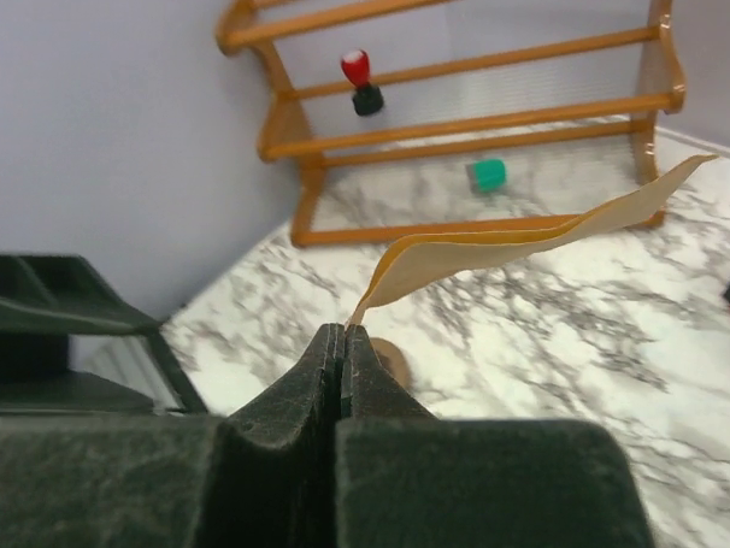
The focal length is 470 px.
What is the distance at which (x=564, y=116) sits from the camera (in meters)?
0.515

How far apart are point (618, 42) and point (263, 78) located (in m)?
0.464

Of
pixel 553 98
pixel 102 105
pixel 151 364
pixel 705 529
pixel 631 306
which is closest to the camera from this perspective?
pixel 705 529

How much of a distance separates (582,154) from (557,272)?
209mm

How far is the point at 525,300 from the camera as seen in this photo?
57.0 centimetres

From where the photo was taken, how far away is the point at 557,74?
0.611 meters

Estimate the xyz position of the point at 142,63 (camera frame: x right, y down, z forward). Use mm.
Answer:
(-270, -256, 568)

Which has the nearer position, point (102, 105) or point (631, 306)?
point (631, 306)

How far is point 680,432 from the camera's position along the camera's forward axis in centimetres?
44.2

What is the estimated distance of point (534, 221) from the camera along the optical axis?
60.4 cm

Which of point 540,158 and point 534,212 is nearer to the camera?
point 534,212

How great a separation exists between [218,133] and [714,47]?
0.635 metres

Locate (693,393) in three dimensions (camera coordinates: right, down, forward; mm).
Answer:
(323, 117, 459)

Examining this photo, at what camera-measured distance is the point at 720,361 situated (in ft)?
1.534

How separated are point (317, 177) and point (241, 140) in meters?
0.140

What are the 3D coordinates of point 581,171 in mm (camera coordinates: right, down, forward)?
(303, -144, 659)

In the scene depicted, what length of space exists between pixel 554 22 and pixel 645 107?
21.2cm

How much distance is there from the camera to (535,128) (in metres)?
0.720

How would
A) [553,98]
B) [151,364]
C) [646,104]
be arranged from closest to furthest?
1. [646,104]
2. [553,98]
3. [151,364]

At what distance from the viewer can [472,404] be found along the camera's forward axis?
0.516 meters

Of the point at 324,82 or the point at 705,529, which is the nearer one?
the point at 705,529

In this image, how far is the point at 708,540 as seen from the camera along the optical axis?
0.392 m

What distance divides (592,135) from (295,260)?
18.53 inches
